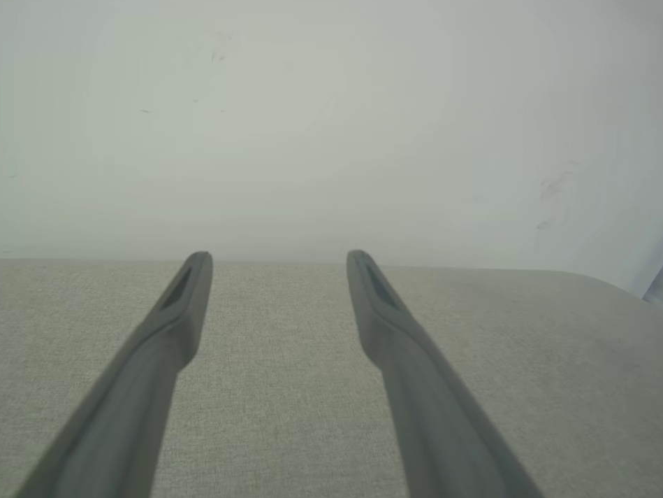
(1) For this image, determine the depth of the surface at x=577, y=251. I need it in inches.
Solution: 36.4
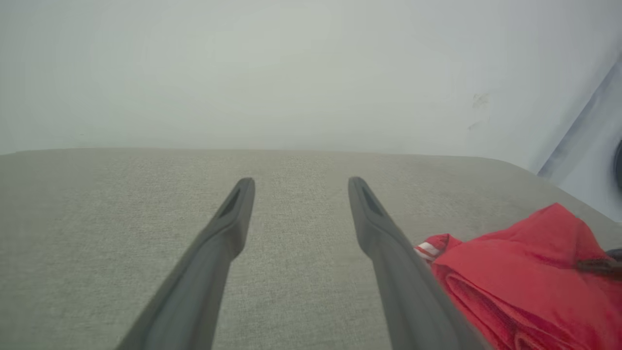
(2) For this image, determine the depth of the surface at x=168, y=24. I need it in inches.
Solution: 18.0
